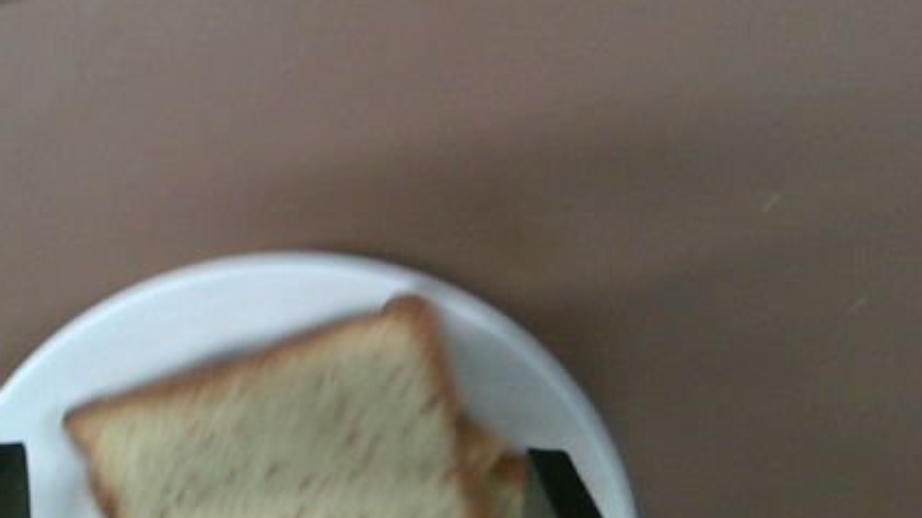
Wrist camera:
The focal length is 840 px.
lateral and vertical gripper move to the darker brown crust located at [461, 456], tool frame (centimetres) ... right 5; down 3
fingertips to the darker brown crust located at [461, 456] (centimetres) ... 9
